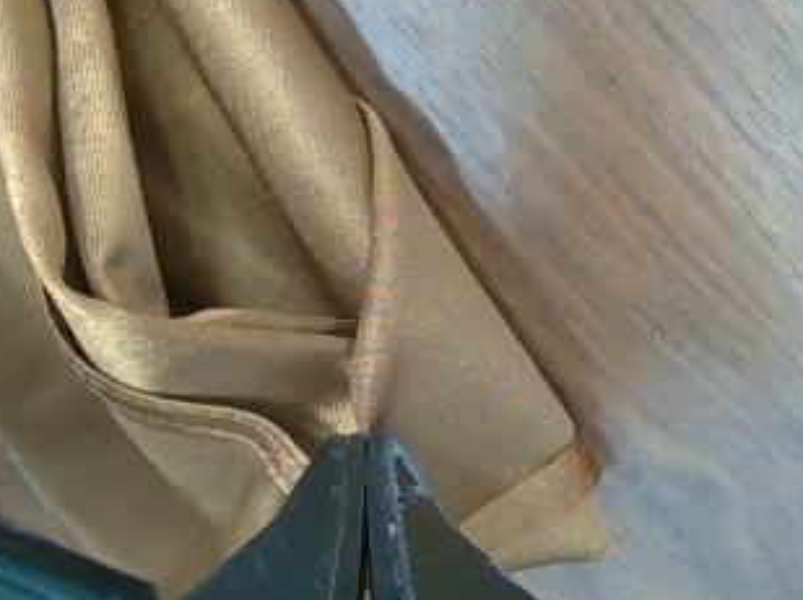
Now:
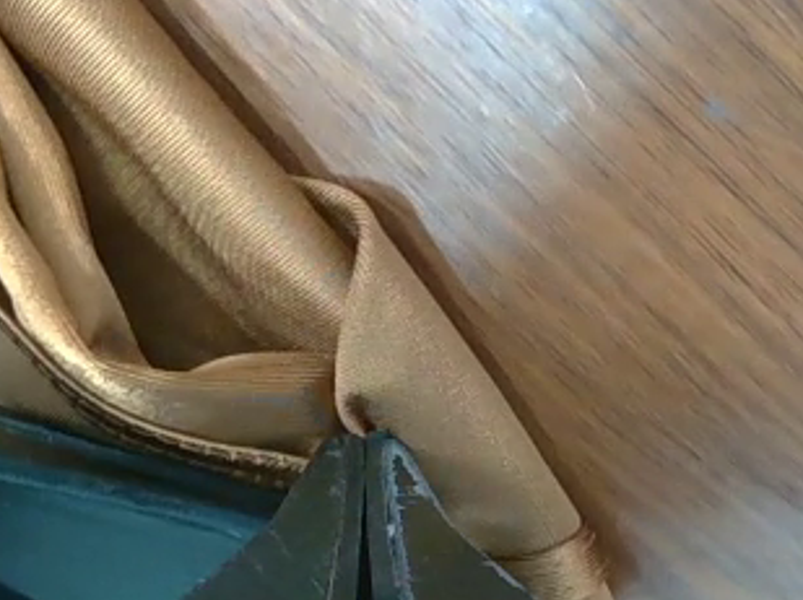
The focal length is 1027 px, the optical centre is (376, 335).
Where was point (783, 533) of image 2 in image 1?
[726, 396]
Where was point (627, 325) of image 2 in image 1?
[617, 212]
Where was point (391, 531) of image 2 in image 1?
on the gripper
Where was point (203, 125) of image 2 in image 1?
[271, 17]
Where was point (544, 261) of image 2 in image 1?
[553, 154]
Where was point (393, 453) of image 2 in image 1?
on the gripper
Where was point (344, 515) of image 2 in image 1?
on the gripper
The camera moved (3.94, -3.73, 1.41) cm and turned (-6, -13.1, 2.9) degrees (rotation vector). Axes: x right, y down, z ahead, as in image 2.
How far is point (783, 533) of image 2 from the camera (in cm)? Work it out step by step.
Same point in image 1: (726, 396)
Lens distortion: small
Corrected for the turn = (726, 396) rotated by (6, 13.1, -2.9) degrees = (1016, 262)
Parallax in y = 262 - 533 = -271 px
Pixels from centre = 262 - 335 = -73 px
Depth = (focal length * move down - pixels from centre * move ahead) / parallax = (1027 * (-3.73) - (-73) * 1.41) / (-271) = (-3830.71 - (-102.93)) / (-271) = -3727.78 / (-271) = 13.8 cm
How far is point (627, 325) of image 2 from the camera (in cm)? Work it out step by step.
Same point in image 1: (617, 212)
Lens distortion: small
Corrected for the turn = (617, 212) rotated by (6, 13.1, -2.9) degrees = (881, 65)
Parallax in y = 65 - 325 = -260 px
Pixels from centre = 65 - 335 = -270 px
Depth = (focal length * move down - pixels from centre * move ahead) / parallax = (1027 * (-3.73) - (-270) * 1.41) / (-260) = (-3830.71 - (-380.7)) / (-260) = -3450.01 / (-260) = 13.3 cm
